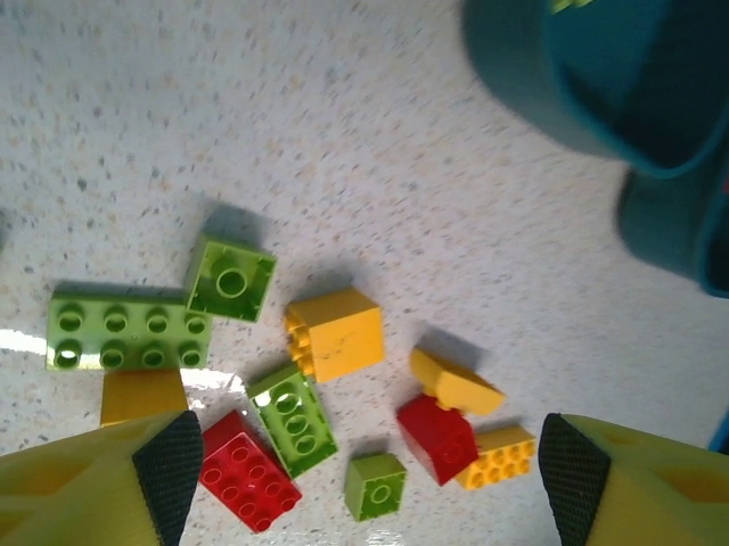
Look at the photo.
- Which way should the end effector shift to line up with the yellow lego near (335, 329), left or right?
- left
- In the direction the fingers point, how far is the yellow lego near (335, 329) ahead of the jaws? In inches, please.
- 4.3 inches
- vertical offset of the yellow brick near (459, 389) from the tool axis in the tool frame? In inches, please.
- 4.3 inches down
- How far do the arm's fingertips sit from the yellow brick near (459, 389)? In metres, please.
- 0.183 metres
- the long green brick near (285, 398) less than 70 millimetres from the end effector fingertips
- no
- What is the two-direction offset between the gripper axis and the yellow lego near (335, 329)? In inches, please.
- 0.7 inches to the left / 1.9 inches down
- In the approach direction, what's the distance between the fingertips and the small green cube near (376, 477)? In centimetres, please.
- 11.4 centimetres
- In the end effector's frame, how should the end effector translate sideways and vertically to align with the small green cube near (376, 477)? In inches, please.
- 0.2 inches to the right / 6.3 inches down
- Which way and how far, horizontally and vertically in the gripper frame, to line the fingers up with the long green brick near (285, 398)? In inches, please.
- 1.8 inches to the left / 3.8 inches down
